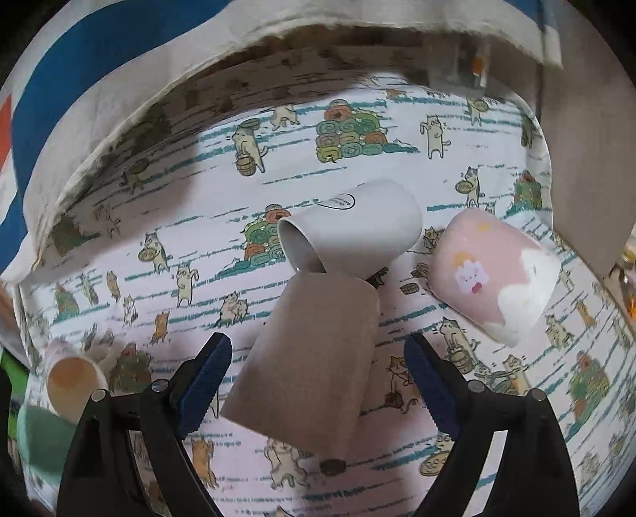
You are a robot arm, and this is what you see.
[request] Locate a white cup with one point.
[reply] (358, 227)
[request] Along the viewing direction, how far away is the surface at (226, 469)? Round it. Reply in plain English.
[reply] The distance between the lens and the surface at (226, 469) is 5 inches.
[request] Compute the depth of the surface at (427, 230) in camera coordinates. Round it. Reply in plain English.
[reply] In this image, the depth of the surface at (427, 230) is roughly 10 inches.
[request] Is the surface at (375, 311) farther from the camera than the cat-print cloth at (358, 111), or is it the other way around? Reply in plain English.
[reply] Of the surface at (375, 311) and the cat-print cloth at (358, 111), the one sitting further away is the cat-print cloth at (358, 111).
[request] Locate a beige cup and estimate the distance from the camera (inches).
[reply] (314, 358), 4 inches
